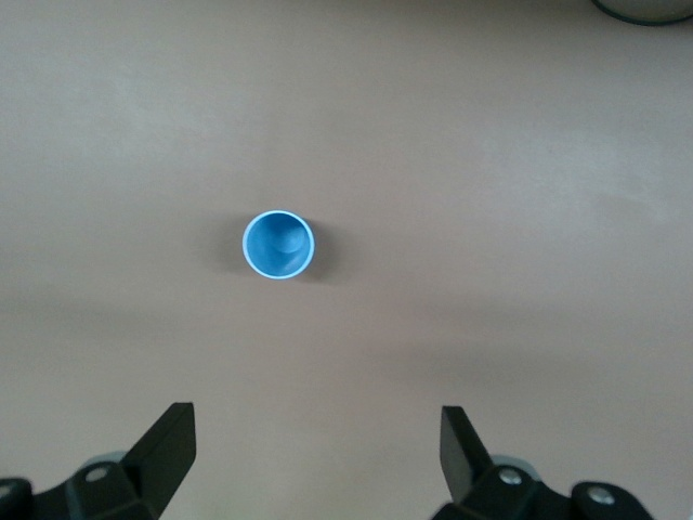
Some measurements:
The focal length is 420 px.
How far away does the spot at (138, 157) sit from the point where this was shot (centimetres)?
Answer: ~54.8 cm.
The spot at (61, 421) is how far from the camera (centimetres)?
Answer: ~60.4 cm.
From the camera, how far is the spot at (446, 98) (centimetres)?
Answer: ~55.4 cm.
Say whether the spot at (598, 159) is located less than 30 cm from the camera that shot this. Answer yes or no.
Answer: No.
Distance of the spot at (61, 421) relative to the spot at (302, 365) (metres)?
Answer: ~0.361 m.
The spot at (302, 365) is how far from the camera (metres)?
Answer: ~0.607 m.
